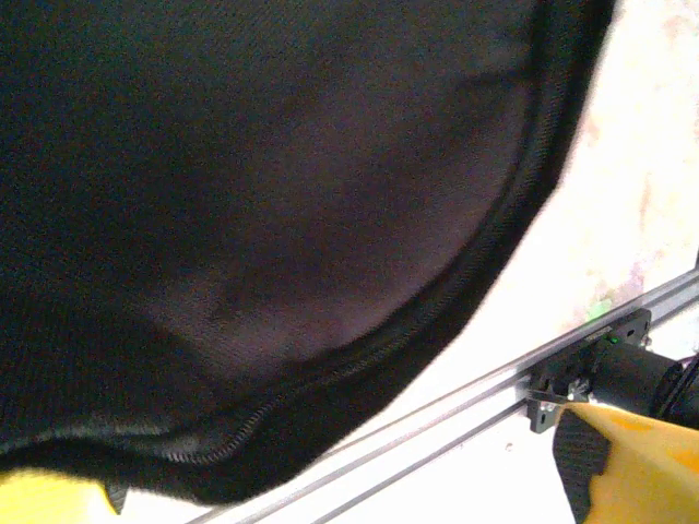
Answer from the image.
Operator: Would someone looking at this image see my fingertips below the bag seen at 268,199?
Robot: yes
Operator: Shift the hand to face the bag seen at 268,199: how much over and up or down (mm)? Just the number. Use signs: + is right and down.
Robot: -35, -14
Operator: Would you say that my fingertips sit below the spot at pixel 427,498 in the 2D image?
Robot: no
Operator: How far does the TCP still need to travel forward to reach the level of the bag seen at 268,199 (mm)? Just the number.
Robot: 117
